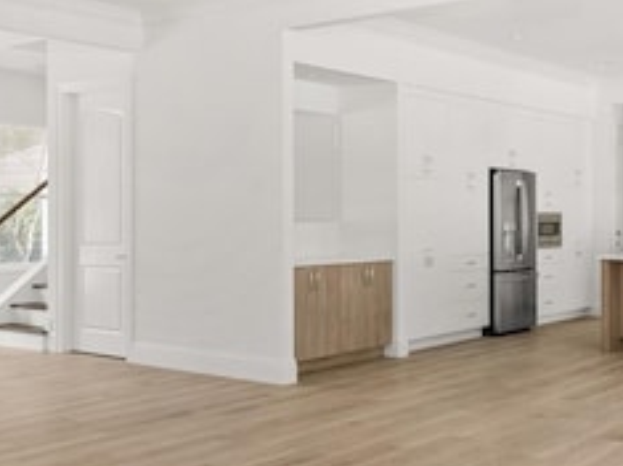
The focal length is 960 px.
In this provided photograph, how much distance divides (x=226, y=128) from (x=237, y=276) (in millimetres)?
1084

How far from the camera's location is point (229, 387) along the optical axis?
6536 millimetres

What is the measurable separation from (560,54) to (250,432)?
5682 millimetres

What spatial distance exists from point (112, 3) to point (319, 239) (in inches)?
105

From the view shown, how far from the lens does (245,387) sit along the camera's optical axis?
6.53 m

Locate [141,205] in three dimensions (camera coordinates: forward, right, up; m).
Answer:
(7.49, -1.31, 0.22)

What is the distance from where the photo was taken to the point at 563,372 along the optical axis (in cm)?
710

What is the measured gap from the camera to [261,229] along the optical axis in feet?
22.2

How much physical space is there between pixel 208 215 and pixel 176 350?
3.51 ft

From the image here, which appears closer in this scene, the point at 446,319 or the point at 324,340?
the point at 324,340

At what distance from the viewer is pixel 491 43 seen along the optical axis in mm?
8693

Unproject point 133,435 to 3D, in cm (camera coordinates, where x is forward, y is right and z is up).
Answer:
(511, -94, -107)

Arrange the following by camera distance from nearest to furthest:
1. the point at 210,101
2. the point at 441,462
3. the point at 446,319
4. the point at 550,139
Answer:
the point at 441,462 < the point at 210,101 < the point at 446,319 < the point at 550,139

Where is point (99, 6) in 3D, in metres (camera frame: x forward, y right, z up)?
(7.14, -1.57, 1.68)

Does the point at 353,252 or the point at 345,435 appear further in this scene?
the point at 353,252

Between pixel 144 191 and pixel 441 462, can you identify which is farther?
pixel 144 191

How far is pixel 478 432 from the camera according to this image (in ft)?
16.7

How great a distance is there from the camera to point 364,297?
7686mm

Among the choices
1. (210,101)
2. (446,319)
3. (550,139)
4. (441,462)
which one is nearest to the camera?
(441,462)

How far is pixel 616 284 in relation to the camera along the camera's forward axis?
825cm

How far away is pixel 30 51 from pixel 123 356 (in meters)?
3.63

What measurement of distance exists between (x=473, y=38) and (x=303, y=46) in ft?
7.15

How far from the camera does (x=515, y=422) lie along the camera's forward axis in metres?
5.32
